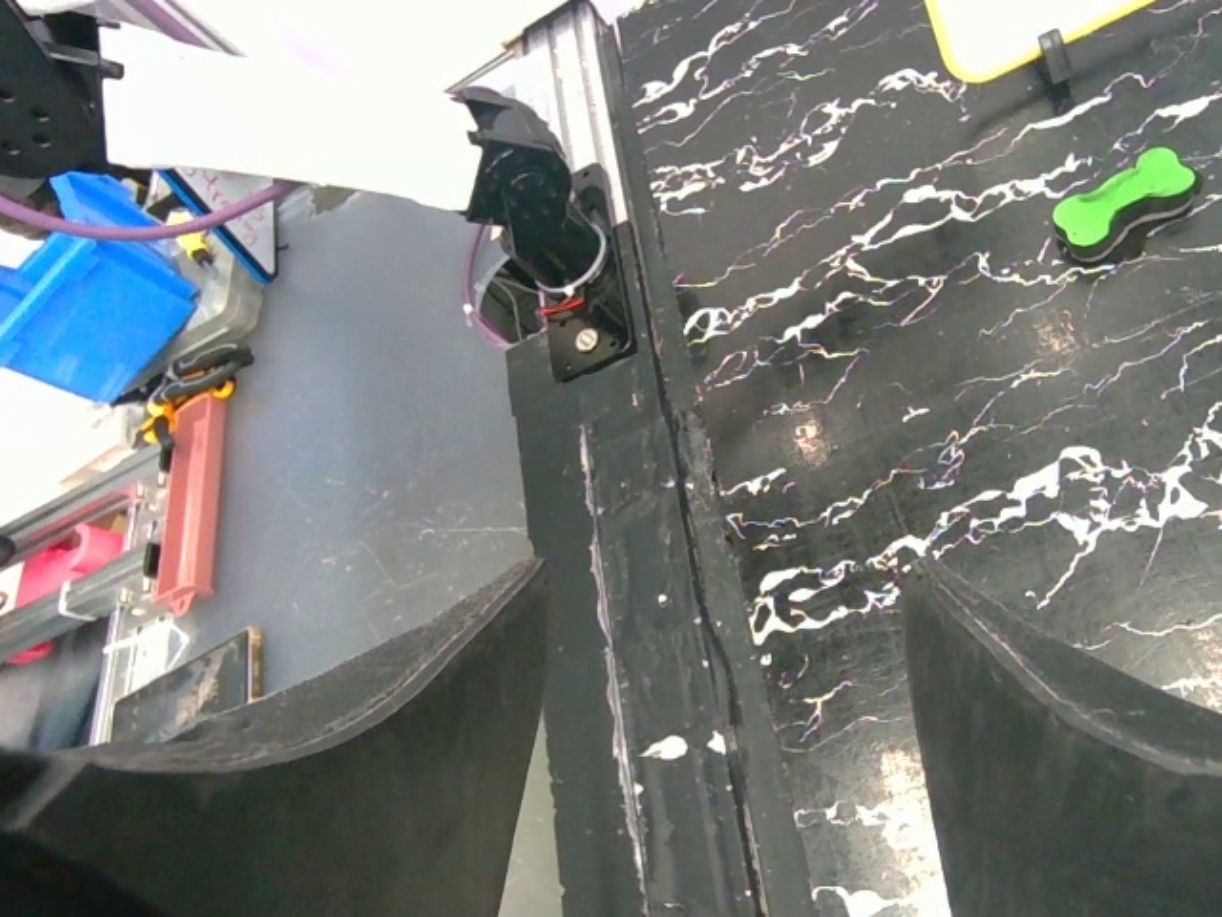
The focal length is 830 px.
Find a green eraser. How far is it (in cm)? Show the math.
Position in the image: (1148, 195)
Endpoints: (1062, 243), (1189, 167)
Apparent size = sqrt((1189 - 1062)^2 + (243 - 167)^2) = 148 px
Actual size: about 7.8 cm
Depth = focal length * actual size / apparent size = 830 * 7.8 / 148 = 43.7 cm
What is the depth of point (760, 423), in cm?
54.0
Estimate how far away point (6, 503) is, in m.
0.90
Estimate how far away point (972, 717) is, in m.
0.10
